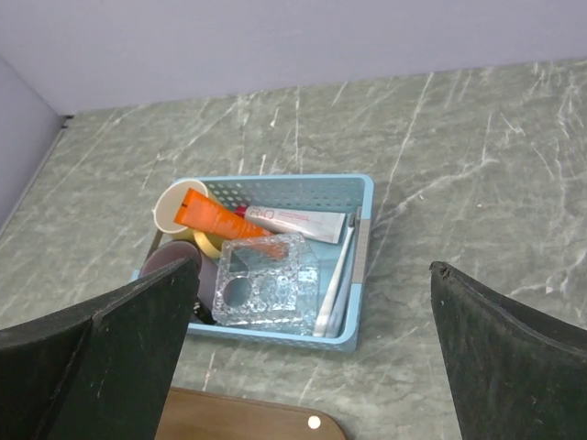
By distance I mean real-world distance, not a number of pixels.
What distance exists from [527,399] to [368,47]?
664mm

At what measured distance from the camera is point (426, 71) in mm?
661

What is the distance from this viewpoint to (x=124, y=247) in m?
0.67

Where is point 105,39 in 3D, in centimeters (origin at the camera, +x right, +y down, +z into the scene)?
(-34.2, -33.0, 75.1)

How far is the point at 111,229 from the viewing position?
2.295 ft

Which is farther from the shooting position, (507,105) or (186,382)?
(507,105)

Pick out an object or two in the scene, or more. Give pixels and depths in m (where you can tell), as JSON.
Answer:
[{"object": "clear glass holder", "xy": [264, 280]}, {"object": "orange tube", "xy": [215, 216], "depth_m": 0.505}, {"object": "white tube", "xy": [297, 221], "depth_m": 0.559}]

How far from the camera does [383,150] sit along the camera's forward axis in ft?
1.99

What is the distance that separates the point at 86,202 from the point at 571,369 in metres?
0.82

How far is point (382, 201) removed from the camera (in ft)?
1.83

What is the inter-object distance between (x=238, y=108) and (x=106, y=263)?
1.170 feet

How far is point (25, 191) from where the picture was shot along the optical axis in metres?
0.84

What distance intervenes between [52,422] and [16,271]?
77.6cm

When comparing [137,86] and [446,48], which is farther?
[137,86]

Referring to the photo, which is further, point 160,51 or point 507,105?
point 160,51

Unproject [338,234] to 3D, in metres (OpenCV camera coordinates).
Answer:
(0.063, 0.019, 0.542)

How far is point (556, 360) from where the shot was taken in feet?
0.21

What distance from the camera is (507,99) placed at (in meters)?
0.58
